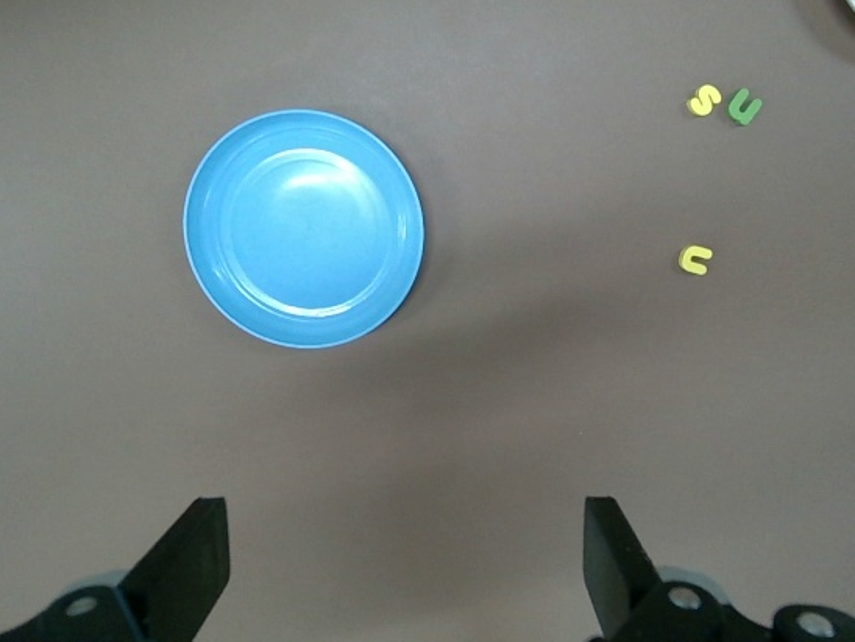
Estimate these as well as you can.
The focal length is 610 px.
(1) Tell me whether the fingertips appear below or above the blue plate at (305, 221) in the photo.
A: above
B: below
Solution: B: below
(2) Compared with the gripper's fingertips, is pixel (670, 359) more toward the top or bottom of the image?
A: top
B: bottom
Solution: A: top
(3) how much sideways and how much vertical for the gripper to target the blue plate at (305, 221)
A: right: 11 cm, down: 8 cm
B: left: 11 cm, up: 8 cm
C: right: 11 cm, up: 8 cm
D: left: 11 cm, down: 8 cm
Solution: B: left: 11 cm, up: 8 cm
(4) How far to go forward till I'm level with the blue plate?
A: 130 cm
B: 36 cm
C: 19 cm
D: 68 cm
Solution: B: 36 cm
